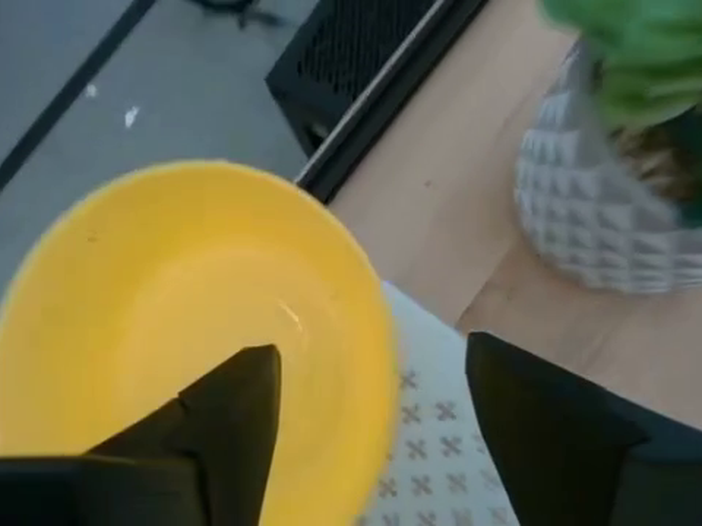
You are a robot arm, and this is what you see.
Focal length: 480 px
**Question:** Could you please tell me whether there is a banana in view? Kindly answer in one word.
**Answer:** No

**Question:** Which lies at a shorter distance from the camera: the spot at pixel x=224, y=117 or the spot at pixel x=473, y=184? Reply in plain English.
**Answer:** The spot at pixel x=473, y=184 is closer to the camera.

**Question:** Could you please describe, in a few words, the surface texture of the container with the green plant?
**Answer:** Raised, faceted geometric pattern

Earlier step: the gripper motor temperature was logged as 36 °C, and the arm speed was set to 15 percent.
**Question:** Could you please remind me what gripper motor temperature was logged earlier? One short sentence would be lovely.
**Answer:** The gripper motor temperature was logged as 36 °C.

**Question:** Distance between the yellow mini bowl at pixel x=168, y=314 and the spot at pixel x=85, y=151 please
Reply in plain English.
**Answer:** It comes to 1.402 m.

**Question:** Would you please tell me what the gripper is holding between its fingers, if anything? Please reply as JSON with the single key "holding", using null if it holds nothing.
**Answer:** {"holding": null}

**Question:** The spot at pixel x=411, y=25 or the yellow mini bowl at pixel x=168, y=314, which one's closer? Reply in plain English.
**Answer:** The yellow mini bowl at pixel x=168, y=314 is closer to the camera.

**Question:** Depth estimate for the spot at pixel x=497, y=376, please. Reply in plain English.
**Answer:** Close to 0.091 m.

